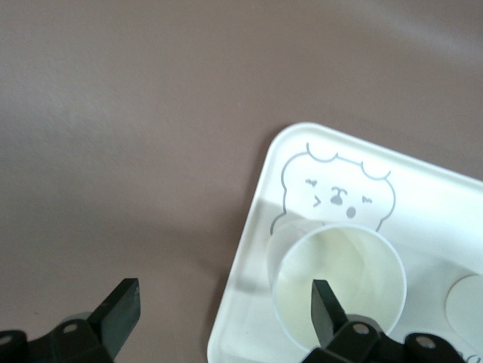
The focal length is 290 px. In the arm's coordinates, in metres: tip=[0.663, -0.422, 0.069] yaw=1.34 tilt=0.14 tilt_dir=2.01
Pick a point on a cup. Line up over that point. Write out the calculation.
Cup: pixel (348, 255)
Spot straight below the gripper: (221, 261)
Gap right in the image ≈ 0.100 m
Gap up in the image ≈ 0.005 m
Image right, in the arm's axes = (cos(yaw), sin(yaw)) = (cos(1.34), sin(1.34)) = (0.229, 0.973)
Image up, in the arm's axes = (-sin(yaw), cos(yaw)) = (-0.973, 0.229)
Move = gap right × image right + gap up × image up = 0.100 × (0.229, 0.973) + 0.005 × (-0.973, 0.229) = (0.018, 0.098) m
Goal = tip + move = (0.663, -0.422) + (0.018, 0.098) = (0.681, -0.324) m
Length of the move = √(0.018² + 0.098²) = 0.100 m
Lined up before moving (within 0.02 m)? 0.100 ≥ 0.02, so no
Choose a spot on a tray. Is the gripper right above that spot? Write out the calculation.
Tray: pixel (423, 206)
Spot straight below the gripper: (221, 261)
Gap right in the image ≈ 0.174 m
Gap up in the image ≈ 0.041 m
Image right, in the arm's axes = (cos(yaw), sin(yaw)) = (cos(1.34), sin(1.34)) = (0.229, 0.973)
Image up, in the arm's axes = (-sin(yaw), cos(yaw)) = (-0.973, 0.229)
Move = gap right × image right + gap up × image up = 0.174 × (0.229, 0.973) + 0.041 × (-0.973, 0.229) = (0.000, 0.179) m
Goal = tip + move = (0.663, -0.422) + (0.000, 0.179) = (0.663, -0.243) m
Length of the move = √(0.000² + 0.179²) = 0.179 m
Lined up (within 0.02 m)? 0.179 ≥ 0.02, so no
